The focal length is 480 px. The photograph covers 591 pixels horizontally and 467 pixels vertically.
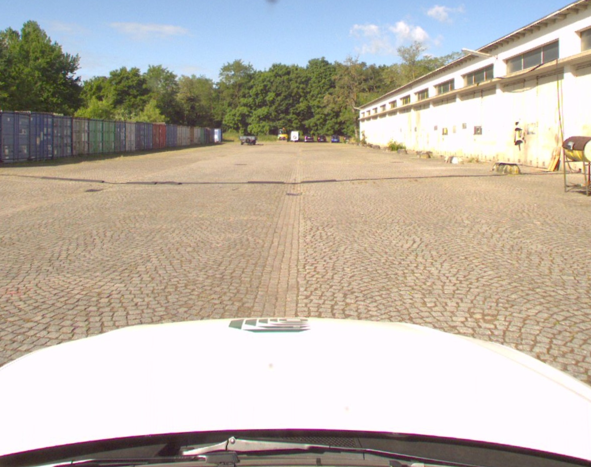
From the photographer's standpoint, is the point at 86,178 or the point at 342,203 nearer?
the point at 342,203

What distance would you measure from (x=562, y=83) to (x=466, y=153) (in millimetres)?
10833

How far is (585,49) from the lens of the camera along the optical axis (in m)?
16.3

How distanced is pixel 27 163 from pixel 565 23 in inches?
965

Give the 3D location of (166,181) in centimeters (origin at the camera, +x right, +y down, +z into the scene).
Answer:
(-440, -172, 1603)

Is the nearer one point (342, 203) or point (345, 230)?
point (345, 230)

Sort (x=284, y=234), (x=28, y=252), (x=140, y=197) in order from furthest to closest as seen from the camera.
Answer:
(x=140, y=197)
(x=284, y=234)
(x=28, y=252)

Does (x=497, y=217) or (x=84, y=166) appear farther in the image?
(x=84, y=166)

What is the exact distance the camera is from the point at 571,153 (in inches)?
461

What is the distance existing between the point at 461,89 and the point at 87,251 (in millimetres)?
25255

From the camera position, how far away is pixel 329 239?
24.0 ft

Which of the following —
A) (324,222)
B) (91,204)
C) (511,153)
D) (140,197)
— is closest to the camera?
(324,222)

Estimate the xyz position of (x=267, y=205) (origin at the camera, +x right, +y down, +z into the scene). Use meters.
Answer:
(-0.69, -0.65, 11.06)

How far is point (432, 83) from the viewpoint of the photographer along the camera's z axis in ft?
110

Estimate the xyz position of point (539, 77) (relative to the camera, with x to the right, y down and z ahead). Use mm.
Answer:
(9639, -6143, 19175)

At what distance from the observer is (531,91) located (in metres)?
20.0

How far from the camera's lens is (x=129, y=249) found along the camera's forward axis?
6599 mm

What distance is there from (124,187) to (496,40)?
17.6 m

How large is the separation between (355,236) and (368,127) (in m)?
62.6

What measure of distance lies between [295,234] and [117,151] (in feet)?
107

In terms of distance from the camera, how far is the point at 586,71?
16089 mm

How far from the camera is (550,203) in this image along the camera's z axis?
33.9ft

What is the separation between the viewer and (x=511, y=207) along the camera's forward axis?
9873mm
